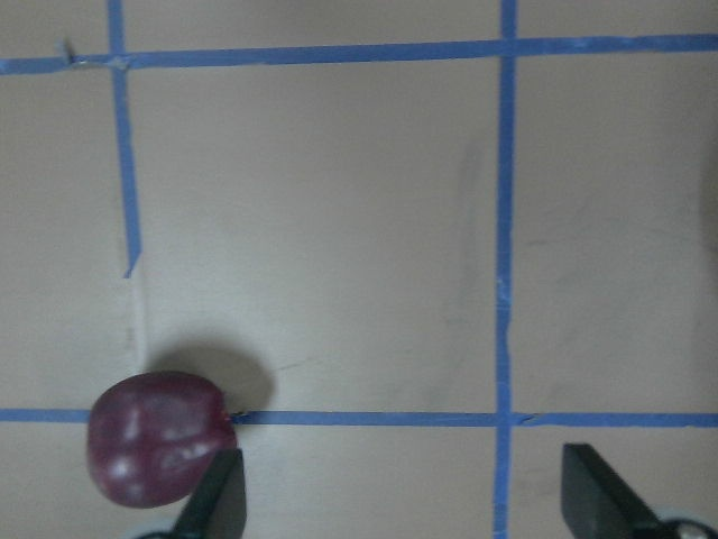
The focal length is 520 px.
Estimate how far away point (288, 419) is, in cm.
35.9
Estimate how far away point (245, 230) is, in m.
0.339
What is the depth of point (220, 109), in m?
0.327
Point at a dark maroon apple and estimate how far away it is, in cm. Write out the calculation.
Location: (158, 427)
Endpoints: (136, 376), (177, 499)
Size in the image = sqrt((177 - 136)**2 + (499 - 376)**2) = 130 px
Actual size ~ 7.7 cm
Depth = focal length * actual size / size in the image = 520 * 7.7 / 130 = 30.8 cm
